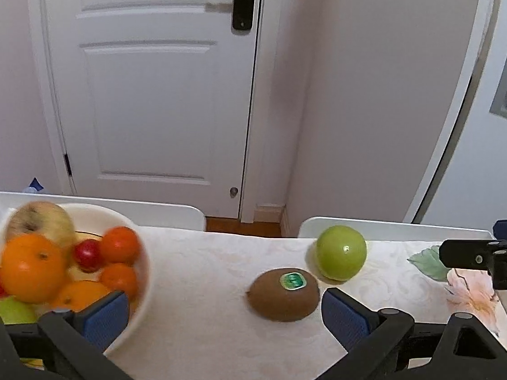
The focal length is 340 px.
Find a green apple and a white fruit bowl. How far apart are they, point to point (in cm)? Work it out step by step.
Green apple: pixel (339, 246), depth ≈ 31.7 cm
White fruit bowl: pixel (90, 219), depth ≈ 35.0 cm
Offset in the image plane ≈ 26.0 cm
Depth offset = 35.0 - 31.7 = 3.3 cm
Distance = sqrt(offset in the image plane^2 + depth offset^2) = sqrt(26.0^2 + 3.3^2) = 26.2 cm
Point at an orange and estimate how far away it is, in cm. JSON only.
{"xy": [32, 274], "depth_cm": 22.3}
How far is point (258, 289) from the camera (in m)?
0.294
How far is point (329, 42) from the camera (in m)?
0.832
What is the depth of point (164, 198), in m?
1.470
